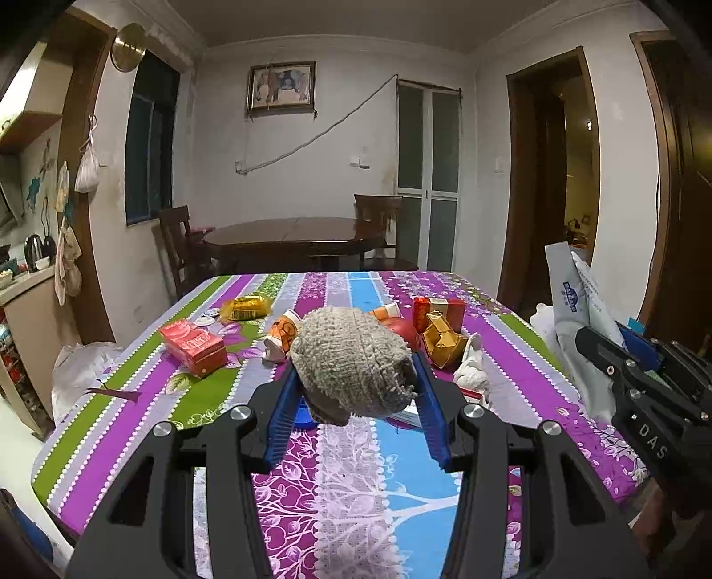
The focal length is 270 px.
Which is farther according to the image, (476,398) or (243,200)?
(243,200)

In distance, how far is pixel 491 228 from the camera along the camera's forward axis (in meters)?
2.14

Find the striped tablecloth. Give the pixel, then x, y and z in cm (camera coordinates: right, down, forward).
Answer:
[356,490], at (-0.2, 15.6, 18.0)

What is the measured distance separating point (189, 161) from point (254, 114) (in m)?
0.69

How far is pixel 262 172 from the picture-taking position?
201.4 centimetres

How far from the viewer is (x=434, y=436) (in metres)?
0.07

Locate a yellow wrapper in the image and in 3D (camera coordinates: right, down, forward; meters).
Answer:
(247, 307), at (-0.198, 0.020, 0.463)

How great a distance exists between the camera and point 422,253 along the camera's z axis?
2.54 meters

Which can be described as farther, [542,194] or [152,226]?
[542,194]

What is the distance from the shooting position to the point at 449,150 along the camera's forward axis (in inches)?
86.87

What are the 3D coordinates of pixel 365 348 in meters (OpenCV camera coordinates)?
(0.003, 0.018, 0.091)

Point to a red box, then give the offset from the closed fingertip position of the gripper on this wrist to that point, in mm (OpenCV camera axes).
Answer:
(193, 348), offset (-214, 33, 174)

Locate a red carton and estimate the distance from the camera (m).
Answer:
[438, 311], 0.400 m

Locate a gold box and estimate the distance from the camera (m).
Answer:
[442, 338], 0.339 m

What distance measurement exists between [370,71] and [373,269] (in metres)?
1.80

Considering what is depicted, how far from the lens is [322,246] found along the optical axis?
116.8 centimetres

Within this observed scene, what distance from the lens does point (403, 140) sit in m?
2.12

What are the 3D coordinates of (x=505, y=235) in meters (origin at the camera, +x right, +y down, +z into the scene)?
(1.192, -0.485, 1.944)

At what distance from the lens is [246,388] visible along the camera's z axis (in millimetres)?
295

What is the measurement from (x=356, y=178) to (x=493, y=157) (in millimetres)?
1227

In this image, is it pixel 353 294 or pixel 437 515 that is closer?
pixel 437 515

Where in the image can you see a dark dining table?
(289, 235)

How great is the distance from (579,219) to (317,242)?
108.38 inches
